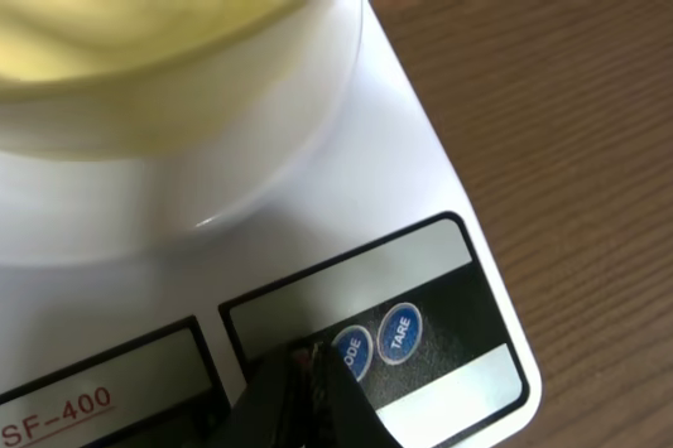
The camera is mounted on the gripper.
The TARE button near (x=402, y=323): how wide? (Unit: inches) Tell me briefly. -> The TARE button near (x=402, y=323) measures 0.4in across.
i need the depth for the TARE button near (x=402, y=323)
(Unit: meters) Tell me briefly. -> The TARE button near (x=402, y=323) lies at roughly 0.105m from the camera.
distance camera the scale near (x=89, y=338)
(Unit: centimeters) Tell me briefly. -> The range from the camera to the scale near (x=89, y=338) is 9.2cm.
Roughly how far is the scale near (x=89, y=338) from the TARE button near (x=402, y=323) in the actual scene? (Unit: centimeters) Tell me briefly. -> As the crow flies, the scale near (x=89, y=338) to the TARE button near (x=402, y=323) is 7.4cm.
